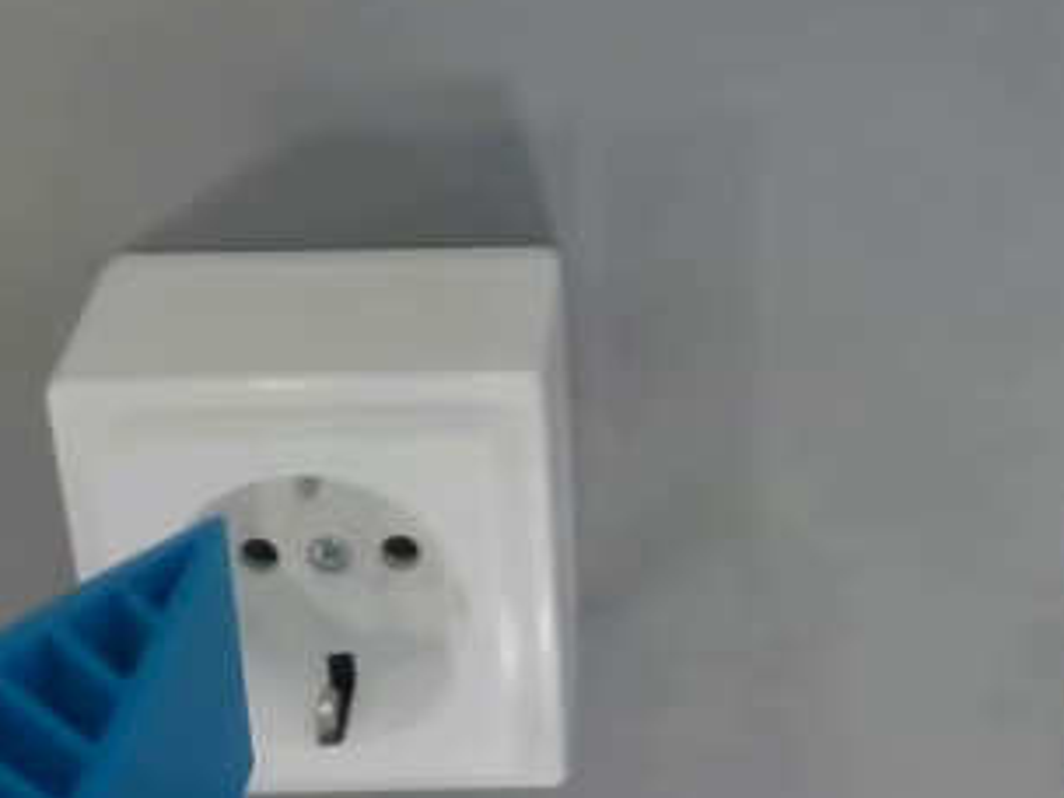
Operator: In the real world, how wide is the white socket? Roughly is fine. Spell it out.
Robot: Six centimetres.
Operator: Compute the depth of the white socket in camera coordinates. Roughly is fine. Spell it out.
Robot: Twenty-six centimetres.
